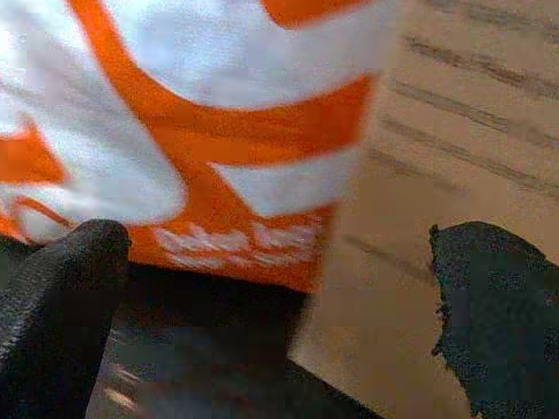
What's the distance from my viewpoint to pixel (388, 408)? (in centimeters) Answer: ~28.4 centimeters
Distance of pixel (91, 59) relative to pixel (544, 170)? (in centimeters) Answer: ~19.7 centimeters
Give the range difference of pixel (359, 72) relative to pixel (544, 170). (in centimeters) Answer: ~5.7 centimeters
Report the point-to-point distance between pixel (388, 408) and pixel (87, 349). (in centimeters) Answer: ~24.6 centimeters
